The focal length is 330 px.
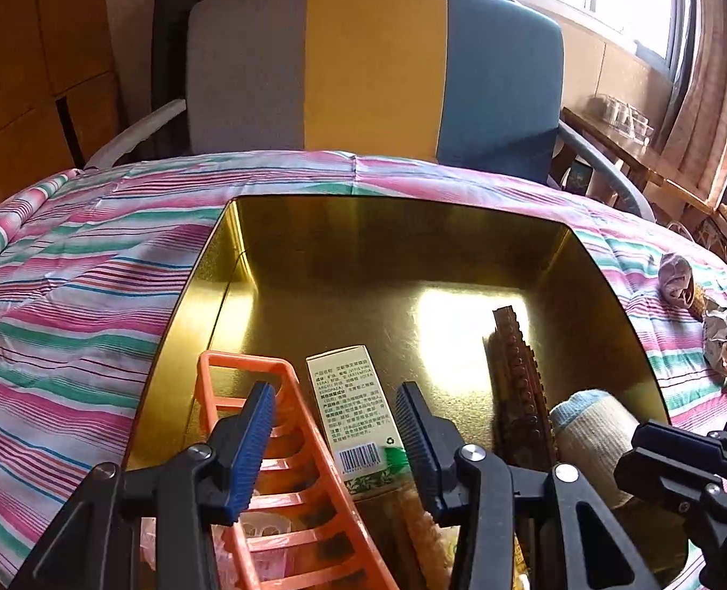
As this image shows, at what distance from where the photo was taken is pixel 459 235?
0.810 feet

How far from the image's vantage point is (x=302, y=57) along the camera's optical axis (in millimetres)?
702

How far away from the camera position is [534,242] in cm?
24.8

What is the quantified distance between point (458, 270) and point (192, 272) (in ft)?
0.631

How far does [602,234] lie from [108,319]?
1.755 feet

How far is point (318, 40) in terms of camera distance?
2.216 ft

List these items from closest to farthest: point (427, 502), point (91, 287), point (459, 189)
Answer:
1. point (427, 502)
2. point (91, 287)
3. point (459, 189)

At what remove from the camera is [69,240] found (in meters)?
0.265

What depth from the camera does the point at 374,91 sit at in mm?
757

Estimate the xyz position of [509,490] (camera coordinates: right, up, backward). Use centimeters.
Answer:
(3.7, -4.8, -6.6)

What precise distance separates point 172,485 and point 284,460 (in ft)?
0.248

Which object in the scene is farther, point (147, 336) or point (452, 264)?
point (452, 264)

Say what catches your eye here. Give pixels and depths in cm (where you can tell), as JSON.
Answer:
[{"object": "striped cloth", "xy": [46, 302]}, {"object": "orange rack", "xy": [298, 490], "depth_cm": 13.0}, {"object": "gold tin", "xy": [233, 227], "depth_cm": 22.3}]

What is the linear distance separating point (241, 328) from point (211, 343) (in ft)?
0.072

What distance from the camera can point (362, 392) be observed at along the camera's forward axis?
141 millimetres

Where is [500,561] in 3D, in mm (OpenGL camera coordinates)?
(29, -52, -45)

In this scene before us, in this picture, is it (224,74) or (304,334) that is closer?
(304,334)

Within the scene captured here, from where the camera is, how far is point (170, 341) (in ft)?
0.454
